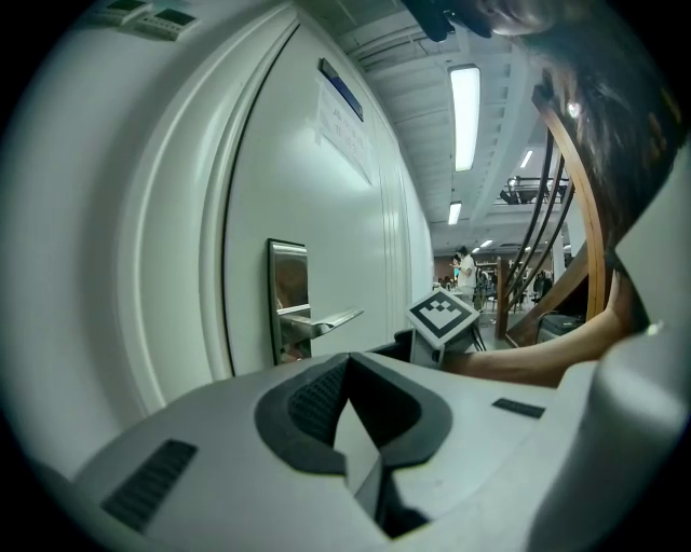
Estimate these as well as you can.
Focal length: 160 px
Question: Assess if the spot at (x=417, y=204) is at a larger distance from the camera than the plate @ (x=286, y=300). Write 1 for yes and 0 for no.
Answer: 1

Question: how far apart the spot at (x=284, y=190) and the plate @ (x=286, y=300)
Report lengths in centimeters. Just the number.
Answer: 17.7

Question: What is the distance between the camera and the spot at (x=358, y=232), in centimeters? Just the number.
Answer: 46.1

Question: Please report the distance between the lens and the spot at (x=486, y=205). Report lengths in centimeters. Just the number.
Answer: 256.4

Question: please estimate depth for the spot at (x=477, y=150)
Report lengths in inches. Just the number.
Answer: 55.6

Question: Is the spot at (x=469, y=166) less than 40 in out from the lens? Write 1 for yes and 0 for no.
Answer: 0

